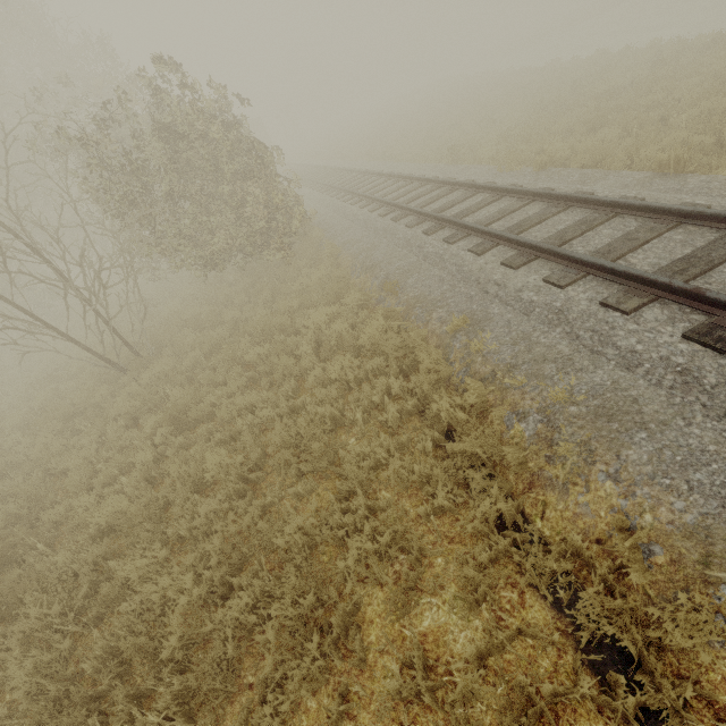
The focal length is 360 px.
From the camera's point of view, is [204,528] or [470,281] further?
[470,281]

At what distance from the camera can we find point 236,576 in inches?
169

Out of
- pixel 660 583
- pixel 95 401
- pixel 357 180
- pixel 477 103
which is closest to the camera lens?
pixel 660 583

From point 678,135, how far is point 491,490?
913cm

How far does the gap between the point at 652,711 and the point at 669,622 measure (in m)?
0.64

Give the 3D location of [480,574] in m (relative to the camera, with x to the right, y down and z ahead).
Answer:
(0.98, 1.77, 3.03)

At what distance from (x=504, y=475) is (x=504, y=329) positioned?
2.05m

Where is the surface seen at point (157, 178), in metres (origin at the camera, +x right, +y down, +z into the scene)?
(-5.49, -4.92, 9.69)

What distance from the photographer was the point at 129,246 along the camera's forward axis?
333 inches

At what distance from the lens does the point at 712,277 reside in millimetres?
4168

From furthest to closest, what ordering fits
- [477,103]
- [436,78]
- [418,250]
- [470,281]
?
[436,78] → [477,103] → [418,250] → [470,281]

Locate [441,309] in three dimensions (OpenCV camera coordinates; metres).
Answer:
(1.32, -0.91, 6.10)

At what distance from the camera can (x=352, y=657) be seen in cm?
328

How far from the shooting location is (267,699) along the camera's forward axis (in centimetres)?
296

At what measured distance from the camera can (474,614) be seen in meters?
3.15

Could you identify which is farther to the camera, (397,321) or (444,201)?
(444,201)

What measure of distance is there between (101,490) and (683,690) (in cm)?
747

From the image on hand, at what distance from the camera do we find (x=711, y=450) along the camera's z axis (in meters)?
2.96

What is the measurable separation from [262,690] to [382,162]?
2019 cm

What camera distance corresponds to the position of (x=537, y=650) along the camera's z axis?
2857mm

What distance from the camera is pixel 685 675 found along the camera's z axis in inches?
96.3

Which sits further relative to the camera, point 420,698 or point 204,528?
point 204,528

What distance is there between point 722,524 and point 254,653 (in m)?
4.16
